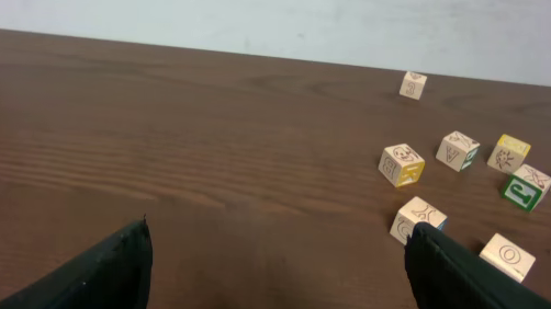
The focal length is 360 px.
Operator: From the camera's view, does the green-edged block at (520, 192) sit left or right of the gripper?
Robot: Right.
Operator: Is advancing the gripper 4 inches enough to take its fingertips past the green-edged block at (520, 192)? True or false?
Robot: False.
